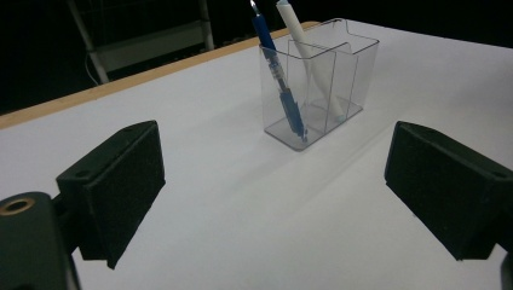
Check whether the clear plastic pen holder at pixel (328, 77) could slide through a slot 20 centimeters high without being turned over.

Yes

